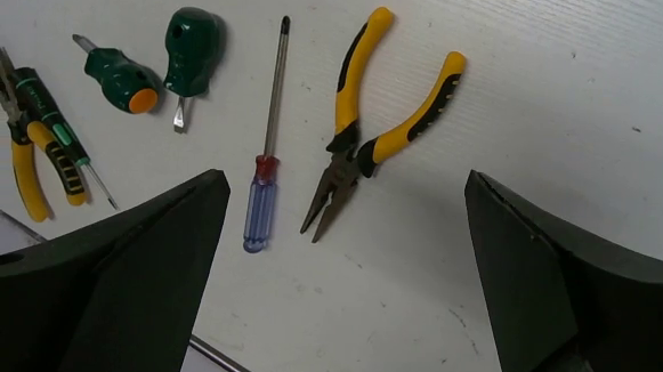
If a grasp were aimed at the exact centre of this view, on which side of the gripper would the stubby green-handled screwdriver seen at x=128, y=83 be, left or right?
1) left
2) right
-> 1
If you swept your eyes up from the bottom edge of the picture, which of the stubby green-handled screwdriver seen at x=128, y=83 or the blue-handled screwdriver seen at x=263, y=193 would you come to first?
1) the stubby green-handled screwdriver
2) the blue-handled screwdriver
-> 2
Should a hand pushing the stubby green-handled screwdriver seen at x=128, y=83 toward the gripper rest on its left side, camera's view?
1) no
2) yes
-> 2
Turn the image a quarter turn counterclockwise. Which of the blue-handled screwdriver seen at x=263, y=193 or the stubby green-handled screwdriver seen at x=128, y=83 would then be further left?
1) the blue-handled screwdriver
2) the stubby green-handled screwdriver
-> 2
